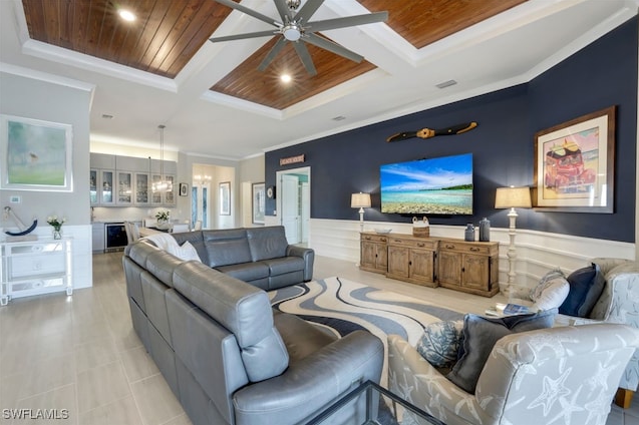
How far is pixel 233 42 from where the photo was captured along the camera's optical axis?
2921mm

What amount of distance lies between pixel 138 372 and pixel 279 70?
3675mm

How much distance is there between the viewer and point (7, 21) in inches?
106

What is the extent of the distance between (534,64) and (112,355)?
5.35m

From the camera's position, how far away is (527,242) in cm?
368

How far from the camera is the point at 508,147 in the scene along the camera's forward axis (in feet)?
12.6

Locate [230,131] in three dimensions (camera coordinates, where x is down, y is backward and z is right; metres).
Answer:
(-1.88, -6.42, -2.08)

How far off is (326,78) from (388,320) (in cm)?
338

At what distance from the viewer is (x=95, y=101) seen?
4504mm

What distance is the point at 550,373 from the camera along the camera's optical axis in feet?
2.94

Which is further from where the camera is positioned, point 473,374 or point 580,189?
point 580,189

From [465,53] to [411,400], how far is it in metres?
3.43

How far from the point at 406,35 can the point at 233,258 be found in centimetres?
357

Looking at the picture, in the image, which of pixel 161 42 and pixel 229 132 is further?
pixel 229 132

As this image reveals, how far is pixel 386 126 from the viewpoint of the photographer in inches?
210

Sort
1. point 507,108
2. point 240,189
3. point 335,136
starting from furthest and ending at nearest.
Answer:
point 240,189, point 335,136, point 507,108

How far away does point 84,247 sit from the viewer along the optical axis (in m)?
4.14

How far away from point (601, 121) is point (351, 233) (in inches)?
165

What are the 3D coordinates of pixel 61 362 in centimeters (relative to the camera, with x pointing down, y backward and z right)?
(120, -221, -206)

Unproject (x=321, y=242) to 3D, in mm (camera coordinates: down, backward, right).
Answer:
(728, -6809, 47)

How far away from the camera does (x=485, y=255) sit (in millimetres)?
3685

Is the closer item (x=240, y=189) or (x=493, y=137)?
(x=493, y=137)

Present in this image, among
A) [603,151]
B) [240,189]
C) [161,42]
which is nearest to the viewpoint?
[603,151]
